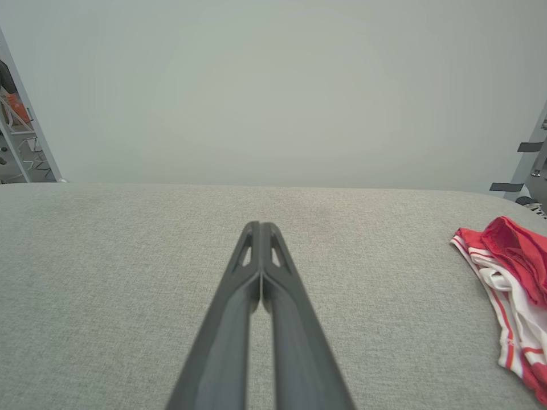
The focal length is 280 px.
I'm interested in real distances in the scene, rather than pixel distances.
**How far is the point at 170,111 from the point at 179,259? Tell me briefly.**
Estimated: 46.1 centimeters.

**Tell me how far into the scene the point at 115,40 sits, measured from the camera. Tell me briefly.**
Looks like 57.0 centimeters.

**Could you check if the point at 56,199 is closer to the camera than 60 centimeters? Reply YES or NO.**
YES

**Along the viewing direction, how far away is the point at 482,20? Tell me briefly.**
Around 48.7 centimeters.

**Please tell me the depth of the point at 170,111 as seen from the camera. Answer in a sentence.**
The camera is 64.4 centimeters from the point at 170,111.

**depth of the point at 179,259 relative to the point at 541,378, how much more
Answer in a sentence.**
It's 10.6 centimeters deeper.

